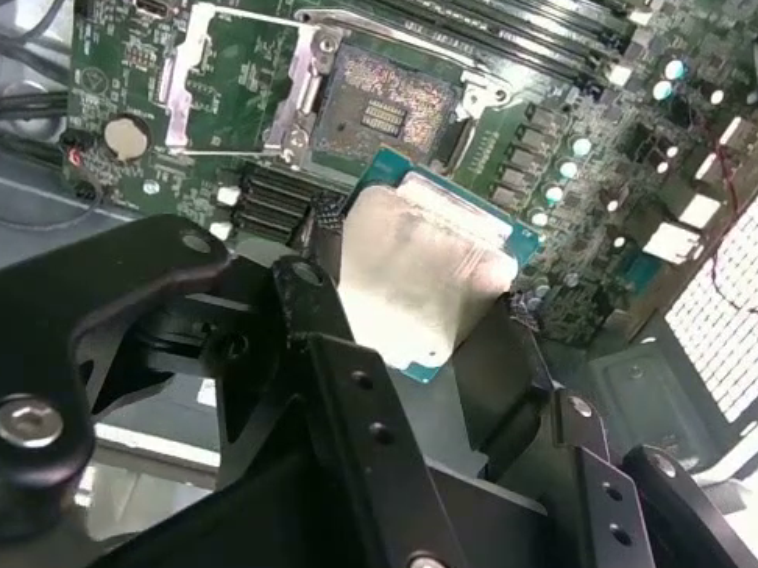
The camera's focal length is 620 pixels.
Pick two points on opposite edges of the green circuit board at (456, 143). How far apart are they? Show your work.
Real size ≈ 29.9 cm
Edge pixels: (80, 143), (708, 143)
Apparent size = 708 - 80 = 628 px
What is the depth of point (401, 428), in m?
0.082
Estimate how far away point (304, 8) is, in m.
0.264
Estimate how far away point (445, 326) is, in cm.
15.5
